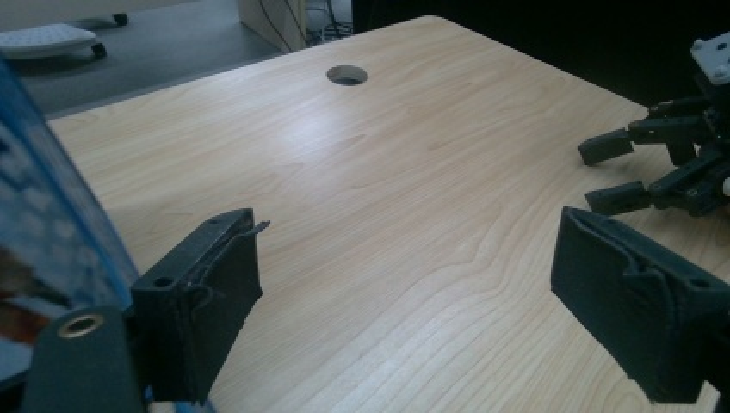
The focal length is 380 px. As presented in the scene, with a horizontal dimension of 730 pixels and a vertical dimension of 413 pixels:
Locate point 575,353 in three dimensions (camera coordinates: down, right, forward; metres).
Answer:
(0.089, 0.127, 0.225)

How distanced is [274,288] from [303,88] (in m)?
0.253

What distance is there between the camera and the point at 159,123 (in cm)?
35.5

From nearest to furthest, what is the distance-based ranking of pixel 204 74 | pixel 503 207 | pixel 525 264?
1. pixel 525 264
2. pixel 503 207
3. pixel 204 74

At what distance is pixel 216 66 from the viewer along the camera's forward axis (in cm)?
164.9

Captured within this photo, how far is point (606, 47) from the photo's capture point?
108.9 centimetres

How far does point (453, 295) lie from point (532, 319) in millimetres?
52

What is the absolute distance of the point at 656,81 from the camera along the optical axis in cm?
102.3

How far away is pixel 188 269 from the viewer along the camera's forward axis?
0.066 metres

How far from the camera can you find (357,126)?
0.372 metres

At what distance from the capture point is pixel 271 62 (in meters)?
0.452

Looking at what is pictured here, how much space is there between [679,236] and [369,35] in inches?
16.94

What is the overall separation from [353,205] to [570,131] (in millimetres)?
257

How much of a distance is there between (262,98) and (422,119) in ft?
0.558

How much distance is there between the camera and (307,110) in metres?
0.384

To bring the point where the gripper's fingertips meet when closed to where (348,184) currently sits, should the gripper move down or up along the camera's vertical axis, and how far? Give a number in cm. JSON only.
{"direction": "up", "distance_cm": 2.5}

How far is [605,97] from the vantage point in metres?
0.451

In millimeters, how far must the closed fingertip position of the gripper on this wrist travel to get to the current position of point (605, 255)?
55

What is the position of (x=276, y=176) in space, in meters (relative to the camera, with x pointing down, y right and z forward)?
(-0.025, -0.075, 0.314)

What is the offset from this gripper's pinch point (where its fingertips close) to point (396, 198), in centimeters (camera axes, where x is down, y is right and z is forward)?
(-1.4, 1.6, 19.2)

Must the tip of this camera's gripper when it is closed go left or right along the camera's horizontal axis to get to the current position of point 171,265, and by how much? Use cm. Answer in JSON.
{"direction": "left", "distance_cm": 4.5}

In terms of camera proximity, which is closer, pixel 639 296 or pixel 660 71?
pixel 639 296

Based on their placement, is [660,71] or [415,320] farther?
[660,71]

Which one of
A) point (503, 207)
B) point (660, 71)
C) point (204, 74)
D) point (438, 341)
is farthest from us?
point (204, 74)

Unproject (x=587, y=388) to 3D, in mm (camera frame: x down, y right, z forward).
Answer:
(104, 127, 211)

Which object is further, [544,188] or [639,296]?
[544,188]

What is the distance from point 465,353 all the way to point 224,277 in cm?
18.5
